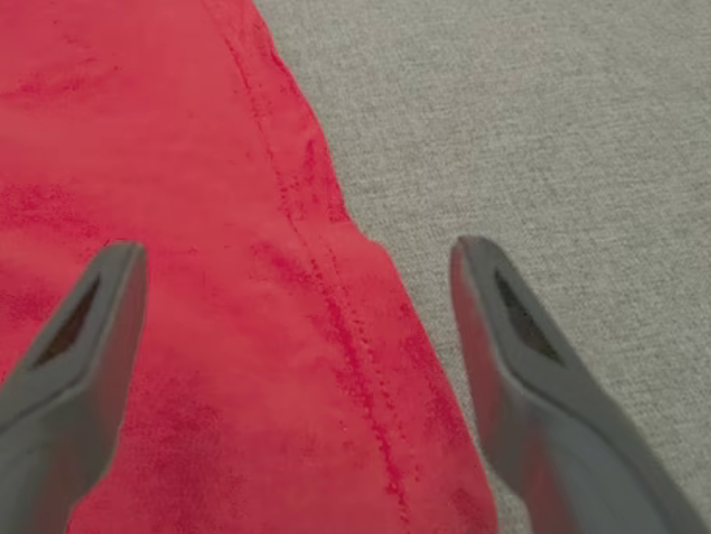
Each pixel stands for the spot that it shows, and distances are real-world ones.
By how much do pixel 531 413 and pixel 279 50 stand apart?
0.678 feet

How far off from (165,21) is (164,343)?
141mm

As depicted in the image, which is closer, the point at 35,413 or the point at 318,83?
the point at 35,413

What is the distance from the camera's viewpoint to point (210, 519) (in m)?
0.154

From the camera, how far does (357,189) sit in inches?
8.46

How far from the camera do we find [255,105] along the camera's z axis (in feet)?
0.756

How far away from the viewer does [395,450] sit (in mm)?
154

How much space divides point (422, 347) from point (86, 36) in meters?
0.171

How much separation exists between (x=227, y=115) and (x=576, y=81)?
0.374 ft

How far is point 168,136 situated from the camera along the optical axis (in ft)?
0.728

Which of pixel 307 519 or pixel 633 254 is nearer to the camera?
pixel 307 519

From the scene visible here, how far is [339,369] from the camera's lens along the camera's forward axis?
16.6 cm

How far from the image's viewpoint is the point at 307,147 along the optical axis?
0.712 ft

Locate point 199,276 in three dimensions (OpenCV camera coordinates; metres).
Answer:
(-0.038, 0.002, 0.185)

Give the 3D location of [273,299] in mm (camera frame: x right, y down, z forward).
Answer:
(-20, 7, 178)

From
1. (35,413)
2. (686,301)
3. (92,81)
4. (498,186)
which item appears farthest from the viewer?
(92,81)

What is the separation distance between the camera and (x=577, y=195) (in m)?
0.214

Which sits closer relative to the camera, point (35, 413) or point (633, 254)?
point (35, 413)

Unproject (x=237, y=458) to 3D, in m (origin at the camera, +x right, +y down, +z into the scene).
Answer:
(-0.024, 0.038, 0.157)

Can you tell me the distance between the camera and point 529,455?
8.2 cm

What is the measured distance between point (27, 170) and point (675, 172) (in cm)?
18.2

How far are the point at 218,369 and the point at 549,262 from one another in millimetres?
89

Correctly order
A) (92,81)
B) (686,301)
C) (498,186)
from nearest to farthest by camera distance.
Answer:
(686,301) < (498,186) < (92,81)
